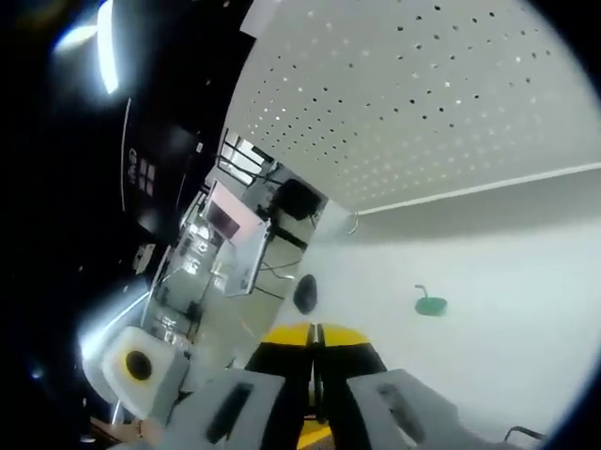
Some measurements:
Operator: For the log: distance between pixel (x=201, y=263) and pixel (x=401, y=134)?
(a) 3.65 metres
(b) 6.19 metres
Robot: (b)
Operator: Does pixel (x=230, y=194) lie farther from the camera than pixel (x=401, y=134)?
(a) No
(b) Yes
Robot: (b)
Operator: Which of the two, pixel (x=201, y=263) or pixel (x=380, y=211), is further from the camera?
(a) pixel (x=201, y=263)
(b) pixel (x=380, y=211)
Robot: (a)
